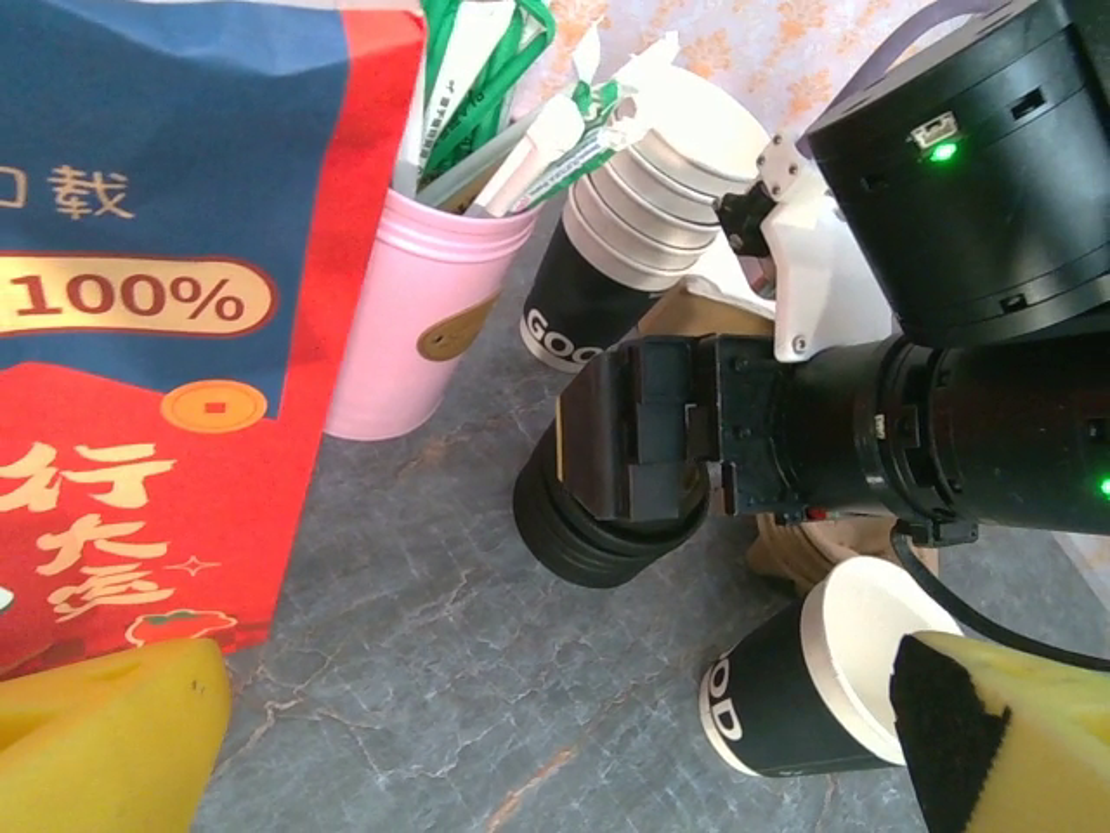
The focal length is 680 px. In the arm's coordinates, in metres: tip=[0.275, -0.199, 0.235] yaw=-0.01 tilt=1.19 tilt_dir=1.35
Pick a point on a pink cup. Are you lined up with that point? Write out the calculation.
Pink cup: at (418, 332)
Going straight down, the gripper lands: below the image
Error right in the image ≈ -0.002 m
Error up in the image ≈ 0.188 m
Image right, in the arm's axes = (cos(yaw), sin(yaw)) = (cos(-0.01), sin(-0.01)) = (1.000, -0.010)
Image up, in the arm's axes = (-sin(yaw), cos(yaw)) = (0.010, 1.000)
Move = error right · image right + error up · image up = -0.002 · (1.000, -0.010) + 0.188 · (0.010, 1.000) = (0.000, 0.188) m
Goal = tip + move = (0.275, -0.199) + (0.000, 0.188) = (0.275, -0.011) m
Length of the move = √(0.000² + 0.188²) = 0.188 m
Lined up (within 0.02 m)? 0.188 ≥ 0.02, so no
